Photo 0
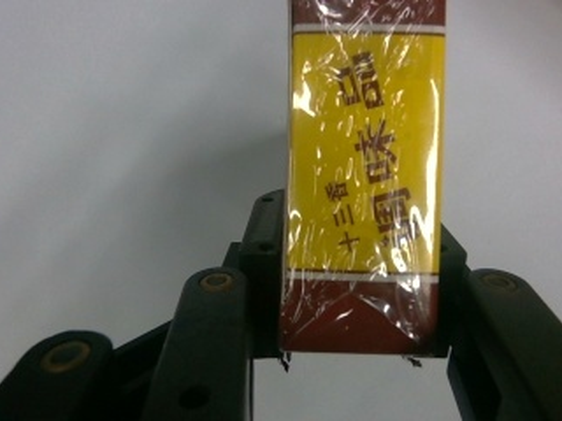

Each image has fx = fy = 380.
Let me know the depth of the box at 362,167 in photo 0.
approximately 7.2 cm

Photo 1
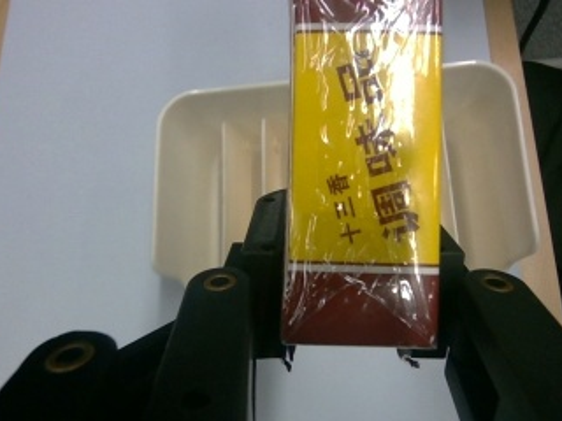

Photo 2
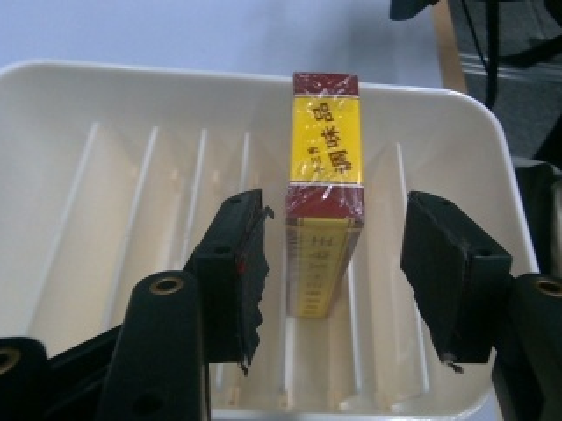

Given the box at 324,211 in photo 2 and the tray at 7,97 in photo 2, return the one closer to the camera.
the box

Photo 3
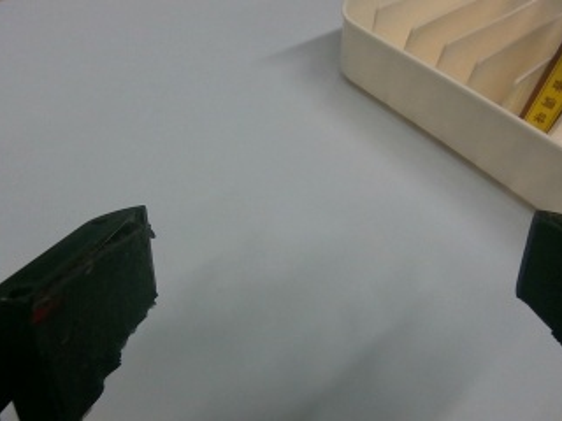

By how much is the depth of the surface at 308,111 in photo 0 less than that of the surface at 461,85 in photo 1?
18.0 cm

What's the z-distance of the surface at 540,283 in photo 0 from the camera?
approximately 17.0 cm

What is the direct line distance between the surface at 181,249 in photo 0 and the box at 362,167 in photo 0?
approximately 13.0 cm

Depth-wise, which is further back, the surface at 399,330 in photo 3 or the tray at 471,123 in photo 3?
the tray at 471,123 in photo 3

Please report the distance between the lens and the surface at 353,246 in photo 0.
approximately 7.2 cm

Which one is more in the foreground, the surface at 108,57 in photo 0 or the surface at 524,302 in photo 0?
the surface at 524,302 in photo 0

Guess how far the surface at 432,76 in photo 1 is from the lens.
approximately 7.2 cm

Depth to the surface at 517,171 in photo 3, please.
approximately 21.4 cm

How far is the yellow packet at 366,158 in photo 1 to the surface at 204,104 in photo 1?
approximately 22.5 cm

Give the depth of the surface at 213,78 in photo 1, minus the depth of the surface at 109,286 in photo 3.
30.6 cm

